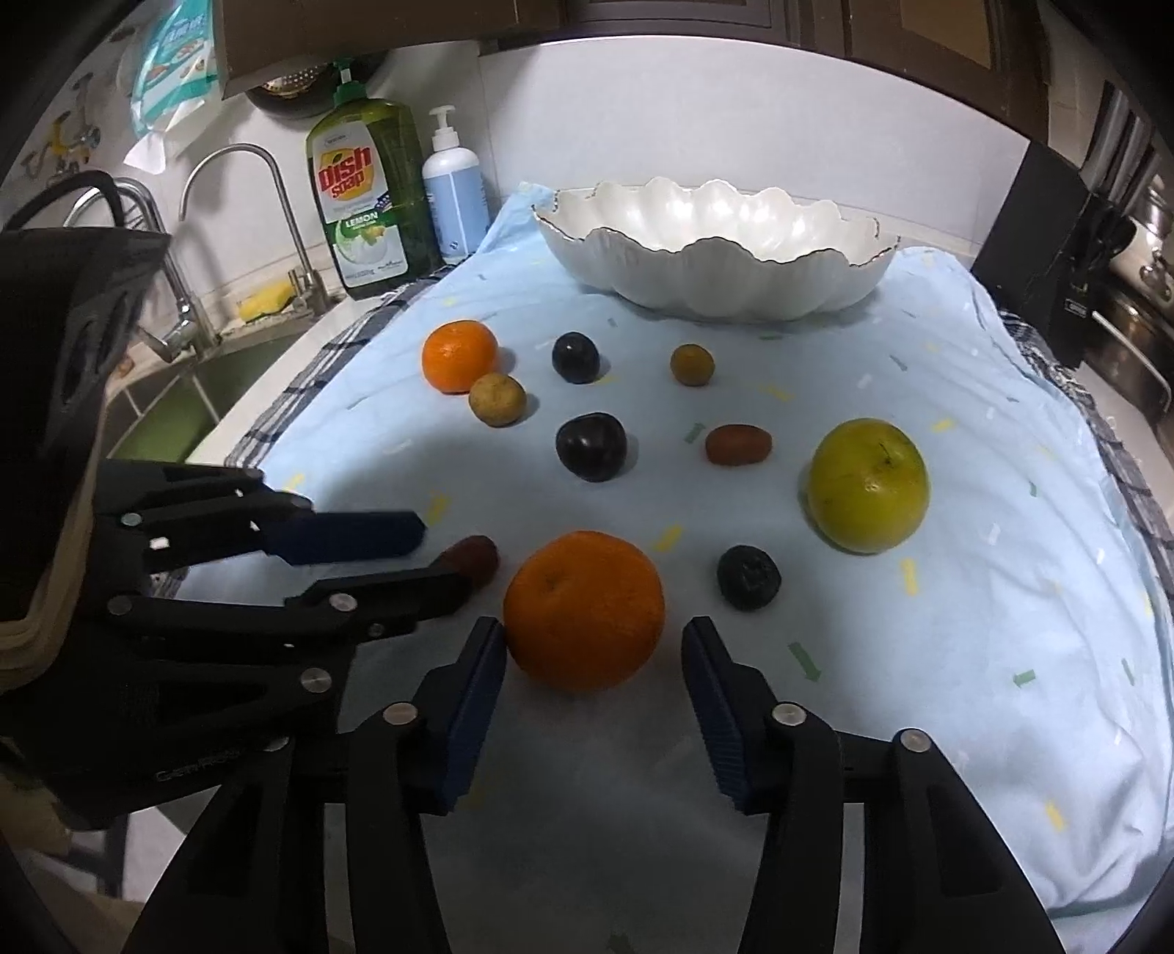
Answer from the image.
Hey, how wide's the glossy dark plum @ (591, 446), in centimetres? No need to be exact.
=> Approximately 3 centimetres.
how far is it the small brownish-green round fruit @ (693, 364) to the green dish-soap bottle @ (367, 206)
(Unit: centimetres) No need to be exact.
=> Approximately 37 centimetres.
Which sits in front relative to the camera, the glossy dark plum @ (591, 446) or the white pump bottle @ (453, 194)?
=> The glossy dark plum.
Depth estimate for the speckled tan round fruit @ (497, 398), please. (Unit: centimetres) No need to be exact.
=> Approximately 21 centimetres.
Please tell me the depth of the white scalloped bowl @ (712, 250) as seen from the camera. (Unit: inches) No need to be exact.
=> Approximately 8 inches.
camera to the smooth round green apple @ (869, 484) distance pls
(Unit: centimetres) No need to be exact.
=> Approximately 13 centimetres.
